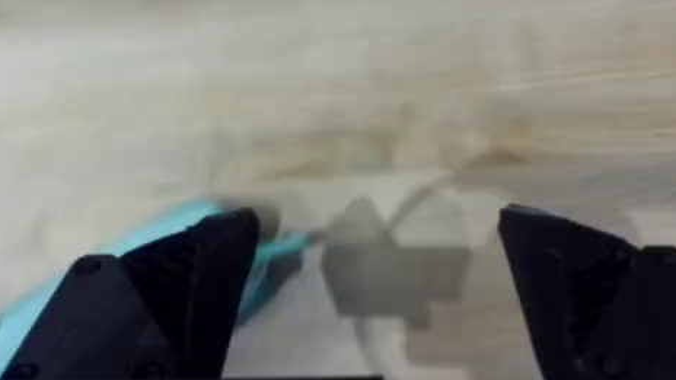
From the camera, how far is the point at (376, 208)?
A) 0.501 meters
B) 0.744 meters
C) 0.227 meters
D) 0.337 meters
D)
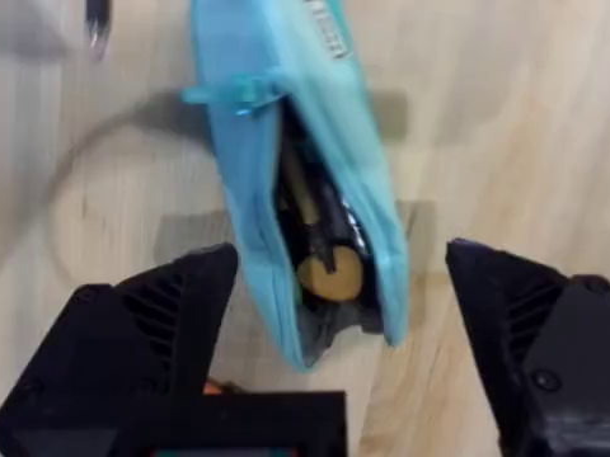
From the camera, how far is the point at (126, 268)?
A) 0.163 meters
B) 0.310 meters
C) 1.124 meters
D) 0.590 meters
B)
